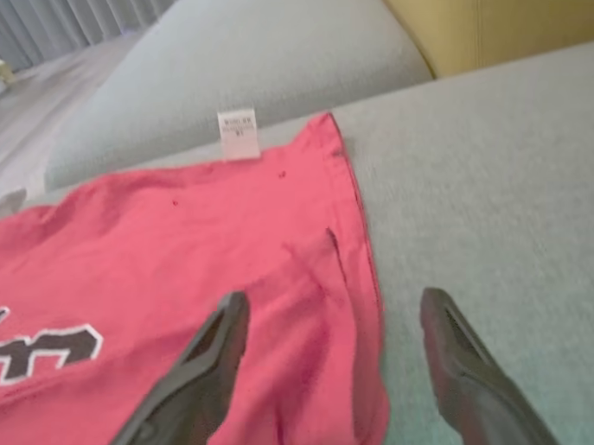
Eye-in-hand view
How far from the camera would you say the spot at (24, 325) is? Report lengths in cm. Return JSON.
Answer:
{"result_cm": 23.9}
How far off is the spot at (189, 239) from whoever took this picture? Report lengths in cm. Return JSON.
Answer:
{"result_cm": 24.8}
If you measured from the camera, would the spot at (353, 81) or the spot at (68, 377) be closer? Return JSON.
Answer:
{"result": "spot at (68, 377)"}
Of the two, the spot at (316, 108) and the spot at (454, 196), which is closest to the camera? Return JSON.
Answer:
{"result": "spot at (454, 196)"}
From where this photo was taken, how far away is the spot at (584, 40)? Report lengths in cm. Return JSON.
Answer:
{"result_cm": 43.8}
